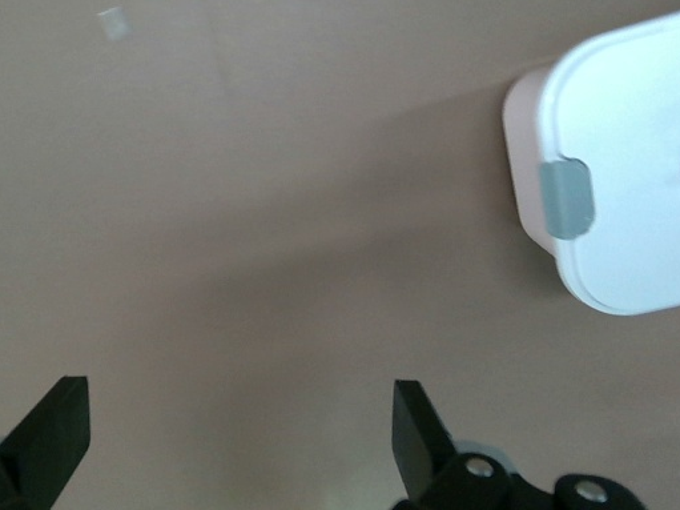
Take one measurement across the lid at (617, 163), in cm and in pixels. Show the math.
True size ≈ 23.2 cm
Endpoints: (617, 31), (617, 313)
Size in pixels = 313 - 31 = 282 px
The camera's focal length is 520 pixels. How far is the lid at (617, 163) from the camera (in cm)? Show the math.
Distance = focal length * true size / size in pixels = 520 * 23.2 / 282 = 42.8 cm
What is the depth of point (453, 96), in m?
0.53
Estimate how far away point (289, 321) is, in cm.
58.9
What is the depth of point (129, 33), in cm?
52.0
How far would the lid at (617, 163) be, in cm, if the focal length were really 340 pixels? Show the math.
Distance = focal length * true size / size in pixels = 340 * 23.2 / 282 = 28.0 cm
